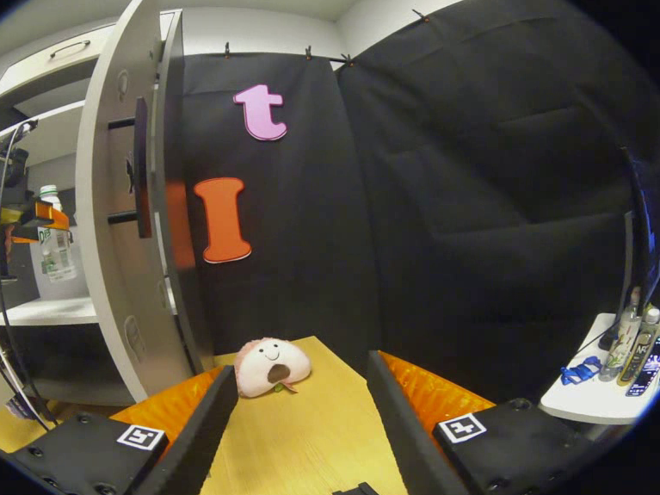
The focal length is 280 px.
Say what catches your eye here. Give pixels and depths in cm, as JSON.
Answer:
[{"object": "bench", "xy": [292, 436], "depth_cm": 48.2}]

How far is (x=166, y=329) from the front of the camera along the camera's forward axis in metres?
0.342

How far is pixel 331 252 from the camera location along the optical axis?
970 millimetres

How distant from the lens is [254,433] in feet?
1.590

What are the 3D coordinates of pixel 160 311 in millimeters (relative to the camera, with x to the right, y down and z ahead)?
(-241, 106, 333)

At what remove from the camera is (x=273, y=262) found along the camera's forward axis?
882 millimetres

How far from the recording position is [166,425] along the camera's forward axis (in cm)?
7.0

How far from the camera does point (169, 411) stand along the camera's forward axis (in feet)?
0.267

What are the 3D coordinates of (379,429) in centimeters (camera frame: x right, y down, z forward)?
(13.0, 46.8, 49.8)

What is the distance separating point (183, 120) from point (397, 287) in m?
0.994

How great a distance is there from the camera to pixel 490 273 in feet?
2.305

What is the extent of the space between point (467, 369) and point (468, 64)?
109.5 cm

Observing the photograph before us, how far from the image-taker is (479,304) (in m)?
0.735

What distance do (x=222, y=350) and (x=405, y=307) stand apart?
0.674 metres

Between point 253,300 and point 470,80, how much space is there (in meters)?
1.063

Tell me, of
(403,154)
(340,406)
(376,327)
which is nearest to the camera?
(340,406)

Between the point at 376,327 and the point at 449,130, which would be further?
the point at 376,327

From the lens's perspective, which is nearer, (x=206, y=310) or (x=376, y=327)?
(x=206, y=310)
